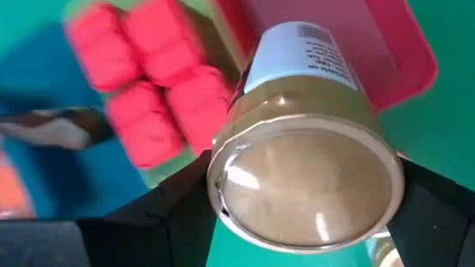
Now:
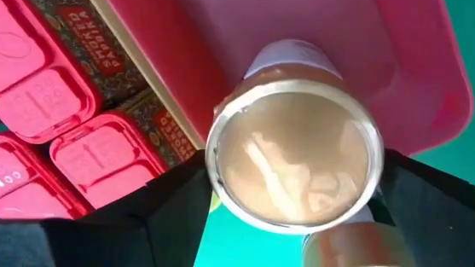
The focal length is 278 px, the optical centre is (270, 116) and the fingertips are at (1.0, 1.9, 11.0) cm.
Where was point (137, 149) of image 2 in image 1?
[219, 91]
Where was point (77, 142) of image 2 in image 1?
[183, 84]
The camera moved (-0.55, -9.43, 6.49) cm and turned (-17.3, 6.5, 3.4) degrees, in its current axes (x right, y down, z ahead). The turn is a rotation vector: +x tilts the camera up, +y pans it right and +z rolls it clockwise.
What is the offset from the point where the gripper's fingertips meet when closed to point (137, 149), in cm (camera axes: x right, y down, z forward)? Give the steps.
Same point in image 1: (219, 91)
Lens distortion: small
With the camera's turn undone = (219, 91) rotated by (17.3, -6.5, -3.4) degrees = (176, 4)
Disparity in y = 4 - 149 = -145 px
Pixels from centre = 4 - 116 = -112 px
Depth = (focal length · move down - pixels from centre · move ahead) / disparity = (278 · (-9.43) - (-112) · 6.49) / (-145) = (-2621.54 - (-726.88)) / (-145) = -1894.66 / (-145) = 13.1 cm
Right of the camera = (x - centre x) · depth / focal length = (137 - 270) · 13.1 / 278 = -6.3 cm
Down from the camera = (y - centre y) · depth / focal length = (149 - 116) · 13.1 / 278 = 1.6 cm
From the fingertips = (right, down, depth) - fingertips = (-6.3, 1.6, 13.1) - (1.0, 1.9, 11.0) = (-7.3, -0.3, 2.1) cm
Between the fingers? no
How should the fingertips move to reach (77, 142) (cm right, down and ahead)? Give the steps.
Same point in image 1: (183, 84)
Lens distortion: small
With the camera's turn undone = (183, 84) rotated by (17.3, -6.5, -3.4) degrees = (133, -4)
Disparity in y = -4 - 142 = -146 px
Pixels from centre = -4 - 116 = -120 px
Depth = (focal length · move down - pixels from centre · move ahead) / disparity = (278 · (-9.43) - (-120) · 6.49) / (-146) = (-2621.54 - (-778.8)) / (-146) = -1842.74 / (-146) = 12.6 cm
Right of the camera ≈ -8.9 cm
Down from the camera ≈ 1.2 cm
From the fingertips = (right, down, depth) - fingertips = (-8.9, 1.2, 12.6) - (1.0, 1.9, 11.0) = (-9.9, -0.7, 1.6) cm
Between the fingers? no
